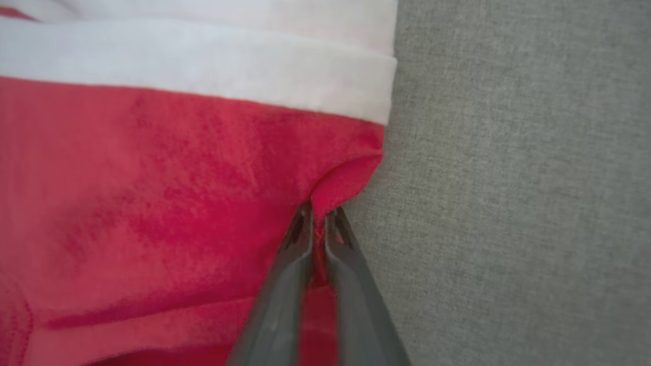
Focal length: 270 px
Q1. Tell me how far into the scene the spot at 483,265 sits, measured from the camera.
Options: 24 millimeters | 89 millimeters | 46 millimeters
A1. 89 millimeters

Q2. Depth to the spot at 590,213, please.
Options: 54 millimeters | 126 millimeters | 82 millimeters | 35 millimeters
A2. 82 millimeters

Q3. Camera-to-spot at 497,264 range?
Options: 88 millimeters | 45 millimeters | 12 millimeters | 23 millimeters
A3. 88 millimeters

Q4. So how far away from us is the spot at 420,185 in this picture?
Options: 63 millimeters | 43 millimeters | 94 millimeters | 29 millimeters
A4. 94 millimeters

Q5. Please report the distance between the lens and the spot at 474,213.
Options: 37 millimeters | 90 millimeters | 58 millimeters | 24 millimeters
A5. 90 millimeters

